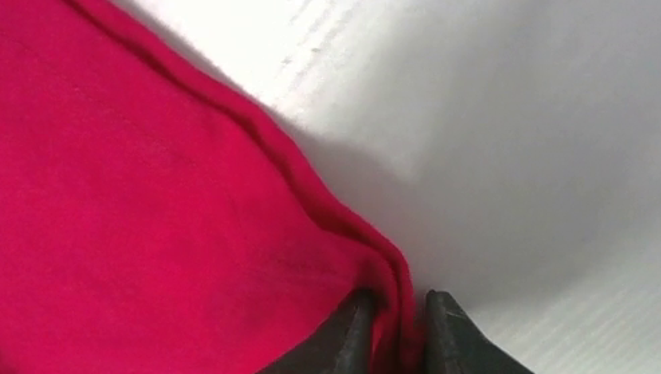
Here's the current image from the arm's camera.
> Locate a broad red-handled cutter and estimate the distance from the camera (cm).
broad red-handled cutter not found
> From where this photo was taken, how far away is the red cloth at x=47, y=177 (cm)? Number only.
14.1
